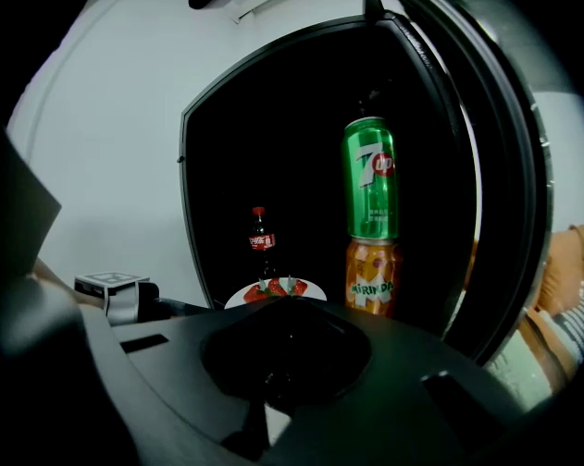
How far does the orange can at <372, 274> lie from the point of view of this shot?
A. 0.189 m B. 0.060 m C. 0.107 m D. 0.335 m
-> C
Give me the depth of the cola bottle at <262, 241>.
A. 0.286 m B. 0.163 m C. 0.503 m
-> A
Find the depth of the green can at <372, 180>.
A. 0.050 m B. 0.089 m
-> B
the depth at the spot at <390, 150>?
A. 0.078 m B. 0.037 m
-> A
